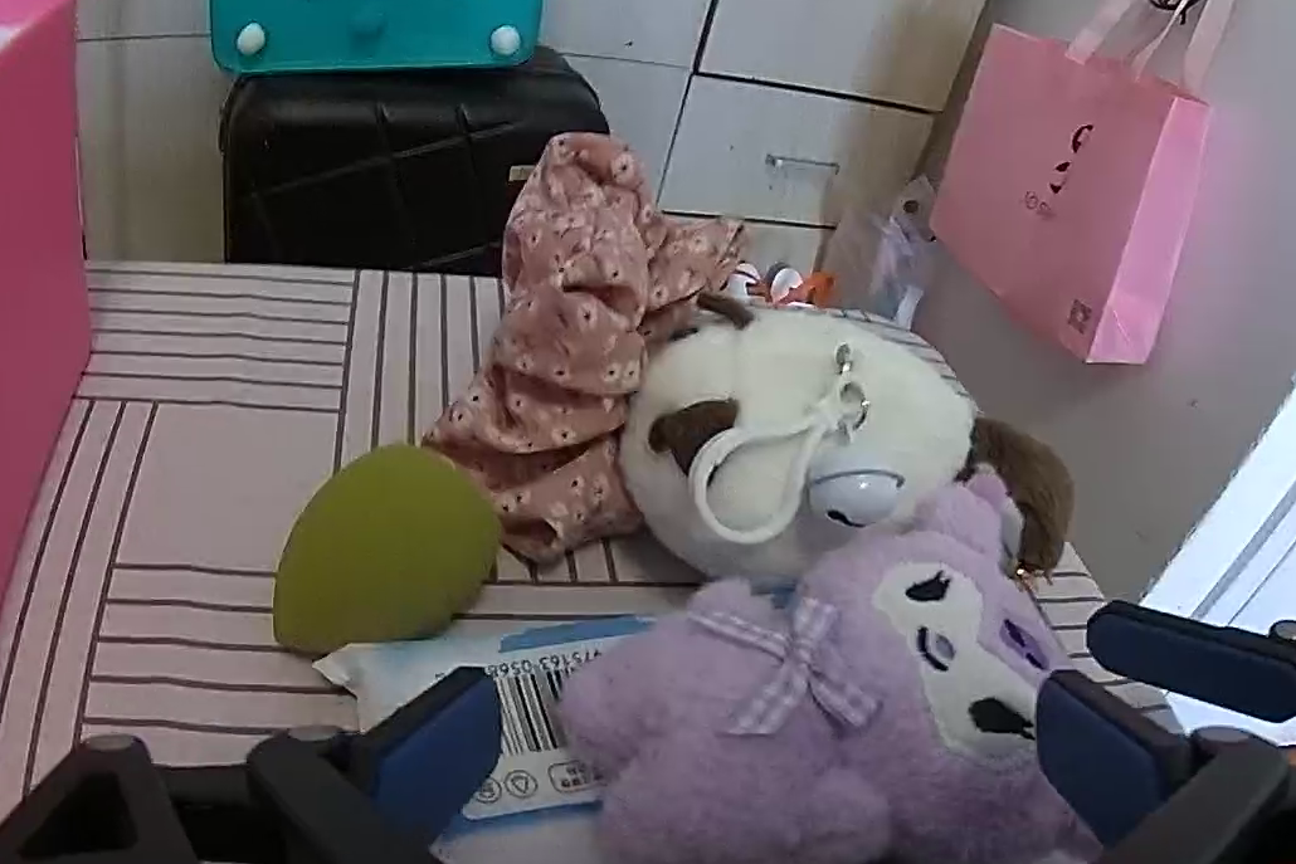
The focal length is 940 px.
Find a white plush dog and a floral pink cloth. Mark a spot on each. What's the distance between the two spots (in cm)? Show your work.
White plush dog: pixel (794, 430), depth: about 19.9 cm
Floral pink cloth: pixel (580, 330), depth: about 19.7 cm
Difference in the image plane: about 5.0 cm
Depth difference = 19.9 - 19.7 = 0.2 cm
Total distance = sqrt(difference in the image plane^2 + depth difference^2) = sqrt(5.0^2 + 0.2^2) = 5.0 cm
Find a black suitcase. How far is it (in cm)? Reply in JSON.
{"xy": [379, 166], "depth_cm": 72.8}
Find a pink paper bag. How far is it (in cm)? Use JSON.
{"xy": [1071, 191], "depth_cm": 82.8}
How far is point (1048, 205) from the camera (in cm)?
85.9
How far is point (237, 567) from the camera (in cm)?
19.6
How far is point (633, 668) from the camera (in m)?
0.164
